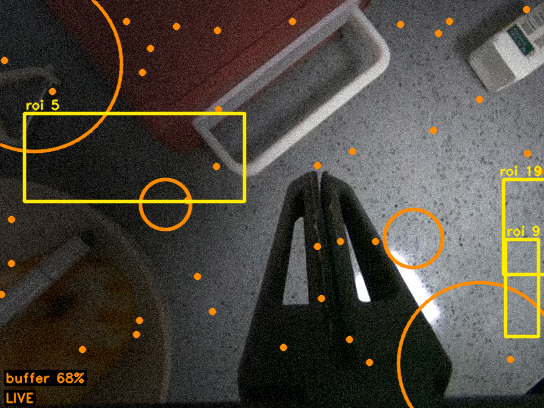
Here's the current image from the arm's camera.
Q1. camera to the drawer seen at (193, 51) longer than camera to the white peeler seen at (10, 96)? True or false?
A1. False.

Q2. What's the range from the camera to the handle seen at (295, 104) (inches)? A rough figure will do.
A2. Approx. 12 in.

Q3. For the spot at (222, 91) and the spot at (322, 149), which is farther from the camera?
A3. The spot at (322, 149).

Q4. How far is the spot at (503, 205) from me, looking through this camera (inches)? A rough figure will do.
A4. Approx. 12 in.

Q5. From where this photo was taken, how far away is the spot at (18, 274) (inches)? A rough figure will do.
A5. Approx. 10 in.

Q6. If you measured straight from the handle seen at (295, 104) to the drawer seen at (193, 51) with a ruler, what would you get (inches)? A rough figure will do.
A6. Approx. 4 in.

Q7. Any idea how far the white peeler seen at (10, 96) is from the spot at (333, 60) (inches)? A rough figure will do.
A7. Approx. 10 in.

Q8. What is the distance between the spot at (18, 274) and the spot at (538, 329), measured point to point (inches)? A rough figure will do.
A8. Approx. 17 in.

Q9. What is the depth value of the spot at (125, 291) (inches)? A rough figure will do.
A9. Approx. 11 in.

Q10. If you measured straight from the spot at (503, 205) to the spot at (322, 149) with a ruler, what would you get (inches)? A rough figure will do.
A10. Approx. 7 in.

